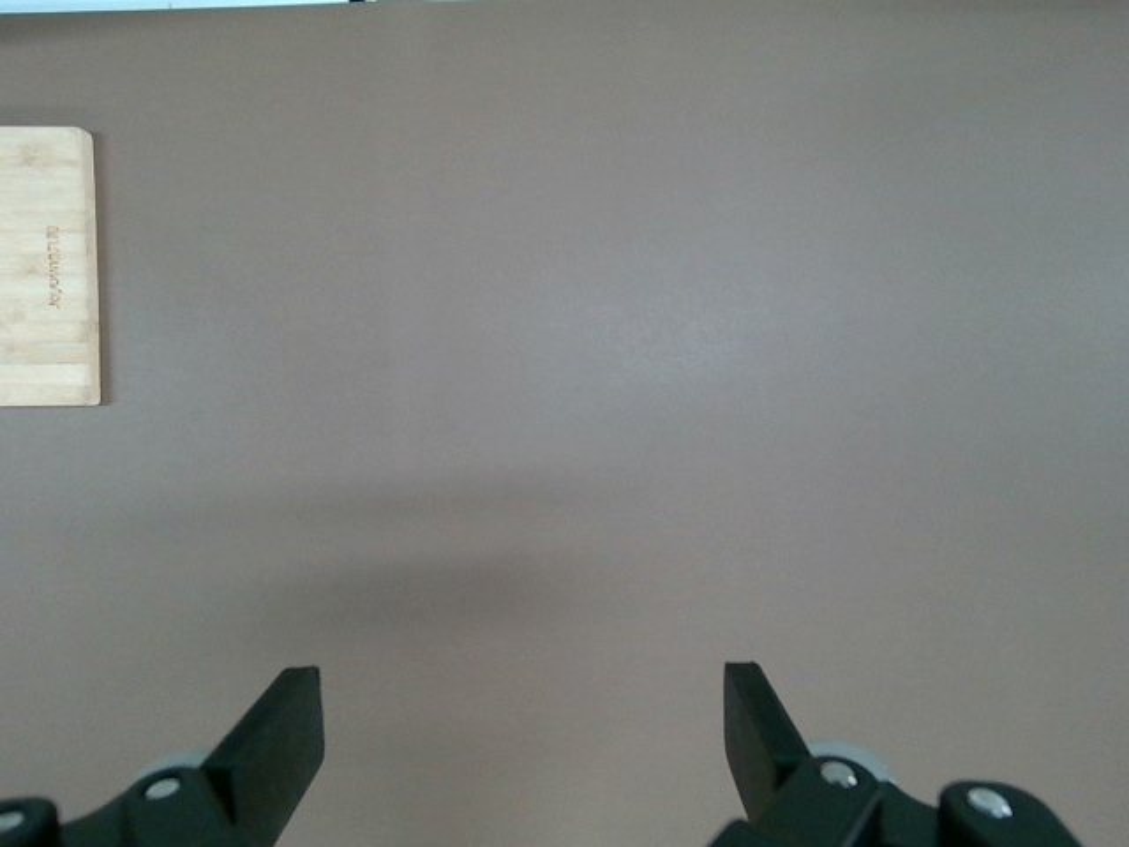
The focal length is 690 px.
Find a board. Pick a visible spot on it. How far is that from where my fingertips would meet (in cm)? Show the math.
Where the fingertips would meet: pixel (523, 674), depth ~ 16.4 cm
Board: pixel (48, 246), depth ~ 58.3 cm
Ahead = object depth - fingertip depth = 58.3 - 16.4 = 41.9 cm
Right of the fingertips ~ -43.8 cm
Down from the fingertips ~ -21.5 cm
Total distance = sqrt(ahead**2 + right**2 + down**2) = sqrt(41.9**2 + (-43.8)**2 + (-21.5)**2) = 64.3 cm
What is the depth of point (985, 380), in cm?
60.5
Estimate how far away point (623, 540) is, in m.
0.611
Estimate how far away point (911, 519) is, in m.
0.611
